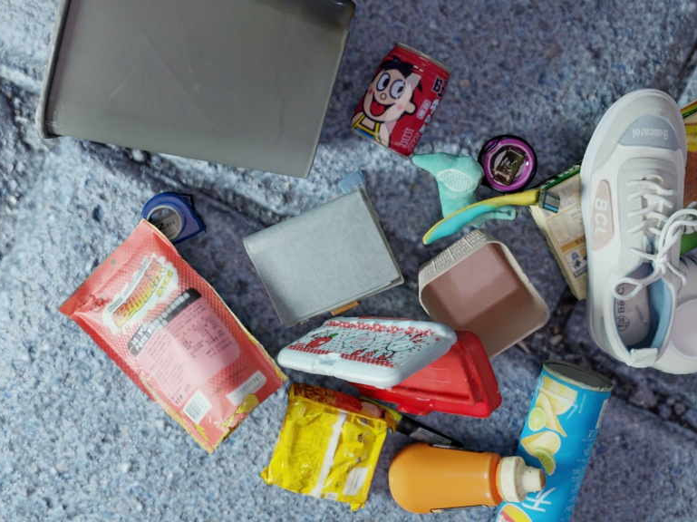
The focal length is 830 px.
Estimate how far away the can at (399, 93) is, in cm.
77.6
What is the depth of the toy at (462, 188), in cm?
78.6
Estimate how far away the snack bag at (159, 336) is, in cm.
78.6
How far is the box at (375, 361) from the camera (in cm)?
73.4
